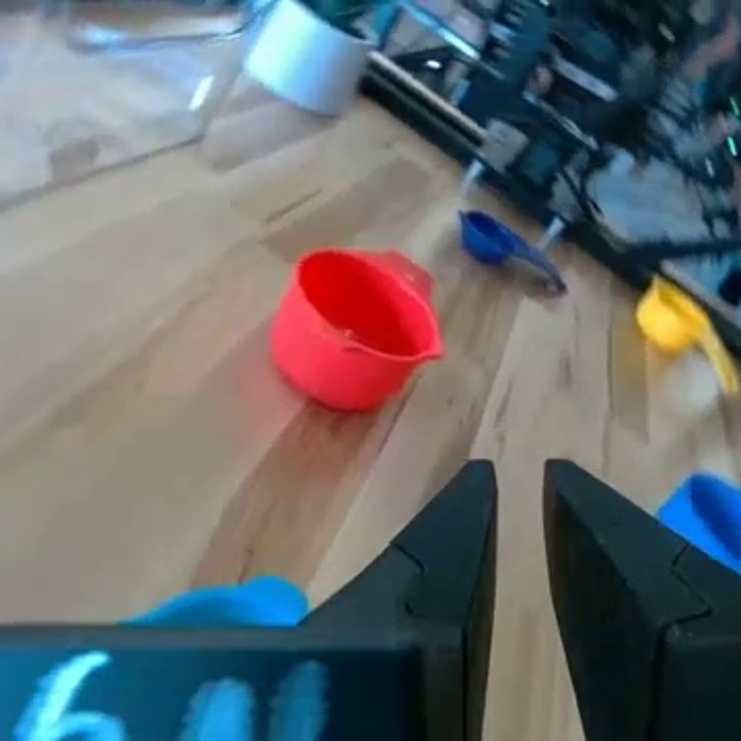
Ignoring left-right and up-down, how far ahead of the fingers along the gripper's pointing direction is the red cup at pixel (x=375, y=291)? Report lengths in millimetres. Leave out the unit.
261
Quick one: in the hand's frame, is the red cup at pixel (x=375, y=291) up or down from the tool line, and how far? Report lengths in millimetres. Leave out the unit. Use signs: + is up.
-25
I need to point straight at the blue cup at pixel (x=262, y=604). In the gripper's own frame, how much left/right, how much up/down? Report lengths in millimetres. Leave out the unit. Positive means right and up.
-72, -80
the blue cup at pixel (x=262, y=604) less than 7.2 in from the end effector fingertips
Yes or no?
yes
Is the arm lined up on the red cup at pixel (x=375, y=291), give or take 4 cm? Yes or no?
no
